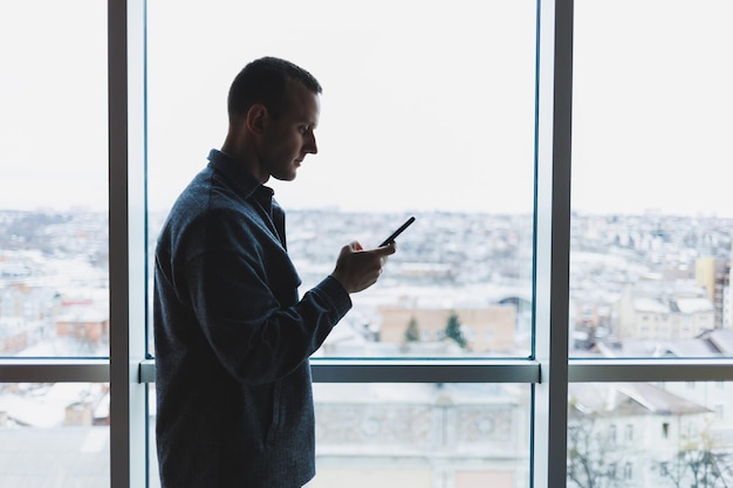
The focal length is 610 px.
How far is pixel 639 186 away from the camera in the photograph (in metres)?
1.71

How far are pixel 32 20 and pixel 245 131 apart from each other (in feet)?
3.00

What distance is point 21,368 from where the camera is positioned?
165 centimetres

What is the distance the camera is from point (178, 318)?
114 cm

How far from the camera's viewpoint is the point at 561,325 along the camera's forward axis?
157cm

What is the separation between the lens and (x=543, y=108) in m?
1.62

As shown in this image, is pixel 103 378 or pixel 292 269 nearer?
pixel 292 269

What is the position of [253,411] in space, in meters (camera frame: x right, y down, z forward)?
(-0.21, 0.31, 1.14)

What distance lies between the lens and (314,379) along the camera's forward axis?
166 cm

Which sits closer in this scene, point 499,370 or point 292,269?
point 292,269

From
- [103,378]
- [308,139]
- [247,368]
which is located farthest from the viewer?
[103,378]

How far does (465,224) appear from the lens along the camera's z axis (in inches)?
67.3

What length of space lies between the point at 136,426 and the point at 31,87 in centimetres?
98

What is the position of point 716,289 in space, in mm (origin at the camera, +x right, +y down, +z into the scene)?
(1001, 131, 1744)

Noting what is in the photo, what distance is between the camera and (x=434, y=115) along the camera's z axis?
1.70 meters

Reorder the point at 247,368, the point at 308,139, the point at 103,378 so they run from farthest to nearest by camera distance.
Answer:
1. the point at 103,378
2. the point at 308,139
3. the point at 247,368

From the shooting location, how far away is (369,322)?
5.64ft

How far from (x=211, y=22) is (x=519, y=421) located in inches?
55.8

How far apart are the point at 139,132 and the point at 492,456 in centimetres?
133

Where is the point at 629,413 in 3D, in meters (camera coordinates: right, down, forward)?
(0.75, 0.48, 1.74)

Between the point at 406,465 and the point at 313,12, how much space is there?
1308 millimetres

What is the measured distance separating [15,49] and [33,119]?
0.20m

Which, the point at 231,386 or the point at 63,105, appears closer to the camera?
the point at 231,386
